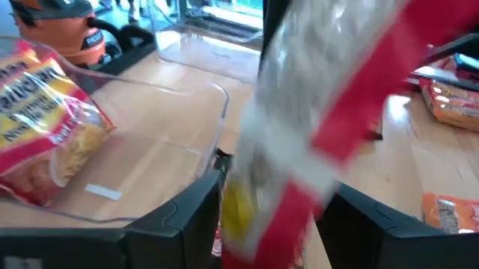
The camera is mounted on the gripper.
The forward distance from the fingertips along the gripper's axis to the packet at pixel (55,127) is 13.6 centimetres.
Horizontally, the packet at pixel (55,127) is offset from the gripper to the left.
